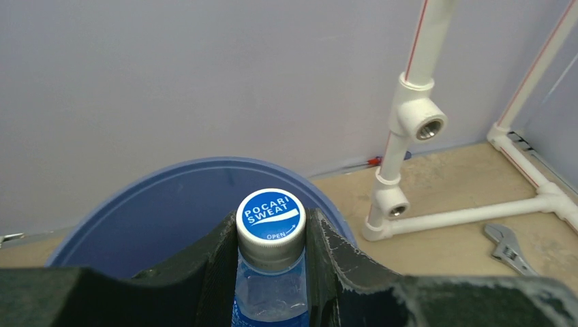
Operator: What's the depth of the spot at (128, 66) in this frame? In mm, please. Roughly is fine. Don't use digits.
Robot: Four hundred one millimetres
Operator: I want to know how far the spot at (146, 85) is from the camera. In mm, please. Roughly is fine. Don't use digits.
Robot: Four hundred twenty-six millimetres
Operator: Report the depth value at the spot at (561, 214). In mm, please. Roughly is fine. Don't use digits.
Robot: Five hundred thirty millimetres
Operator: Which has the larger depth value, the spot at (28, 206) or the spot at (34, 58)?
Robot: The spot at (28, 206)
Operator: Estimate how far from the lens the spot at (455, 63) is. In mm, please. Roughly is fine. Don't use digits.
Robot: Five hundred thirty-one millimetres
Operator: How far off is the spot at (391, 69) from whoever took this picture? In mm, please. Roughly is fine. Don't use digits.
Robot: Five hundred ten millimetres
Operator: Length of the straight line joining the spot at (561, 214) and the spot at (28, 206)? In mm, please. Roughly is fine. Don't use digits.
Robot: Nine hundred seventy-three millimetres
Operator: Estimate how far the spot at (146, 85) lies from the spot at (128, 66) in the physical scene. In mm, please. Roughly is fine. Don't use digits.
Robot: Thirty-four millimetres
